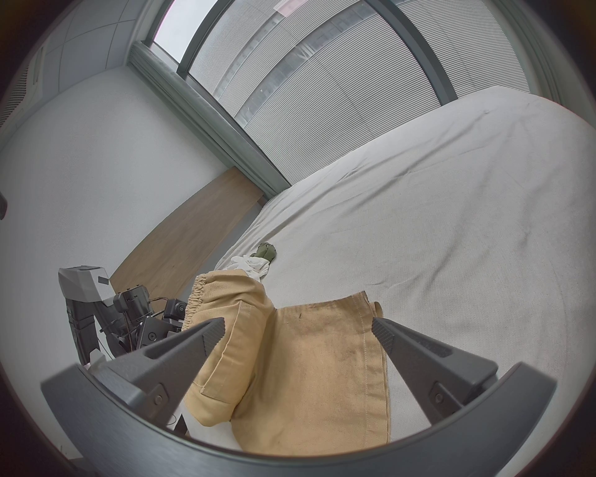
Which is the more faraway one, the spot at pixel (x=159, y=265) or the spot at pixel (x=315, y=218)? spot at pixel (x=159, y=265)
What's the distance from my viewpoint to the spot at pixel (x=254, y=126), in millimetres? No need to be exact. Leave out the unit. 1152
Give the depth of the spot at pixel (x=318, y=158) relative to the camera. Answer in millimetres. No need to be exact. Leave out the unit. 1172
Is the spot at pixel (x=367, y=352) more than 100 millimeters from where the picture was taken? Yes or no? Yes.
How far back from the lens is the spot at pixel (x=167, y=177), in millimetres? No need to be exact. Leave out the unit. 963
